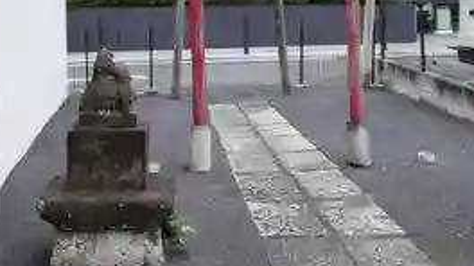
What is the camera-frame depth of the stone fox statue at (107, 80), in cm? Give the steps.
Opposite edges: (104, 47), (104, 112)
True span across the view ≈ 33.3 cm
Apparent span = 112 − 47 = 65 px
Focal length ≈ 770 px
Depth = focal length × true span / apparent span = 770 × 33.3 / 65 = 394.5 cm
